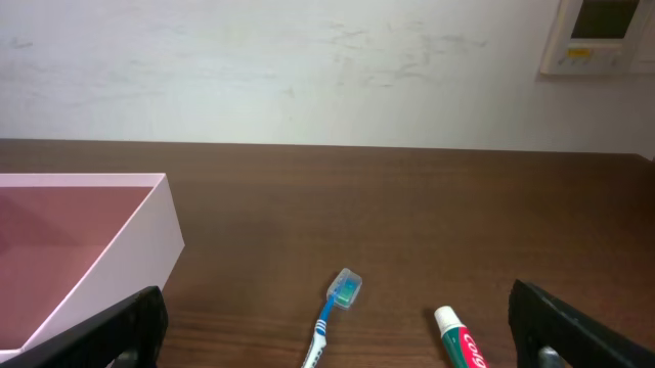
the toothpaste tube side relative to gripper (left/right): Right.
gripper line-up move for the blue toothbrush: Left 0.4 centimetres, down 15.0 centimetres.
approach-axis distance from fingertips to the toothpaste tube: 10.6 centimetres.
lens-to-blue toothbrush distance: 27.3 centimetres.
